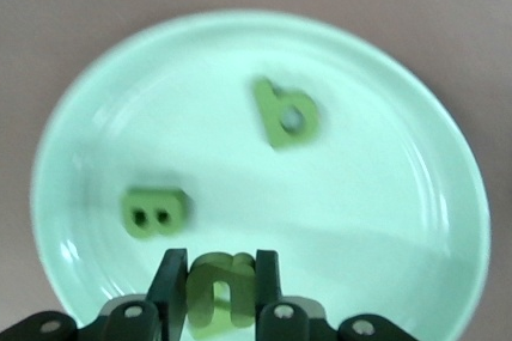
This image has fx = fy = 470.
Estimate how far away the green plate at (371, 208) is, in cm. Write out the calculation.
Actual size ≈ 18.5 cm
Edges: (37, 156), (484, 192)
Size in the image = √((484 − 37)² + (192 − 156)²) = 448 px
Distance = focal length × actual size / size in the image = 470 × 18.5 / 448 = 19.4 cm
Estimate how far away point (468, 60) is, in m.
0.193
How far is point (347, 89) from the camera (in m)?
0.194
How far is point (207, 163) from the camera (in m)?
0.218
